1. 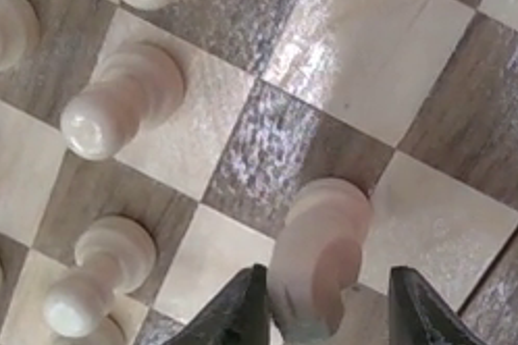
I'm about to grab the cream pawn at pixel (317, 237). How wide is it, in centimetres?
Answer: Roughly 1.6 cm.
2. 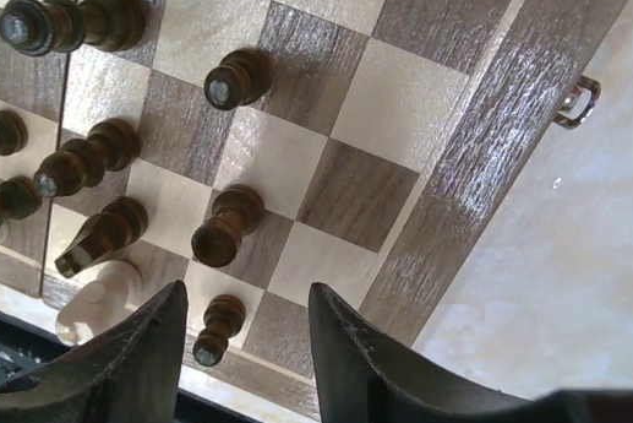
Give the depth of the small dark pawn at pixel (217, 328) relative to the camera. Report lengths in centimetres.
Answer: That's 16.9 cm.
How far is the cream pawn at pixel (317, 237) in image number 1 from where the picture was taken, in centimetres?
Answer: Close to 14.0 cm.
